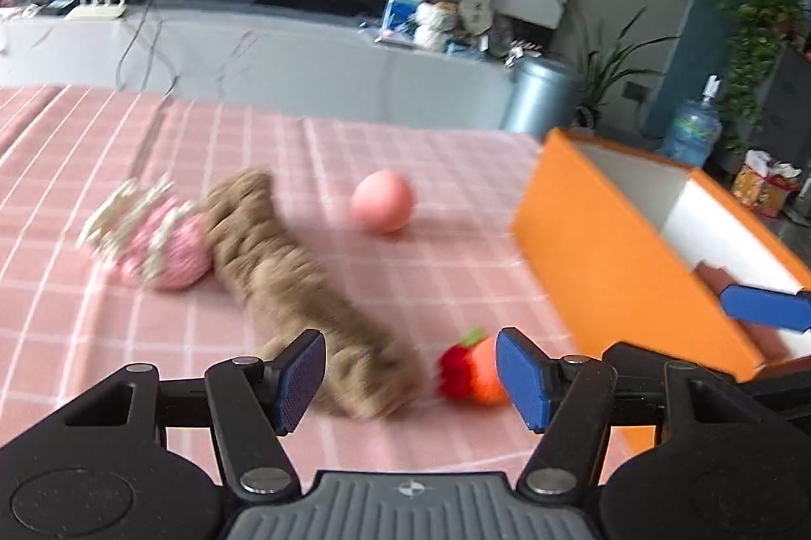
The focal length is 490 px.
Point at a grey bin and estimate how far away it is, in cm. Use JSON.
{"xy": [539, 95], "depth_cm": 152.3}
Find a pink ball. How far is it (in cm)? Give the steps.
Location: (381, 201)
Opposite edges: (368, 233), (398, 173)
Span in the image = √((398 - 368)² + (233 - 173)²) = 67 px
Actual span ≈ 5.7 cm
Depth = focal length · actual span / span in the image = 490 · 5.7 / 67 = 41.7 cm
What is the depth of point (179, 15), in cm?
132.8
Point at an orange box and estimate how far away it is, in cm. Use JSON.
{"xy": [590, 270], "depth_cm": 35.1}
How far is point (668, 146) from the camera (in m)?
2.221
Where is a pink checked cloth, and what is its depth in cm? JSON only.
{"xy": [17, 310], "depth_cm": 23.6}
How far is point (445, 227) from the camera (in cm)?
45.3
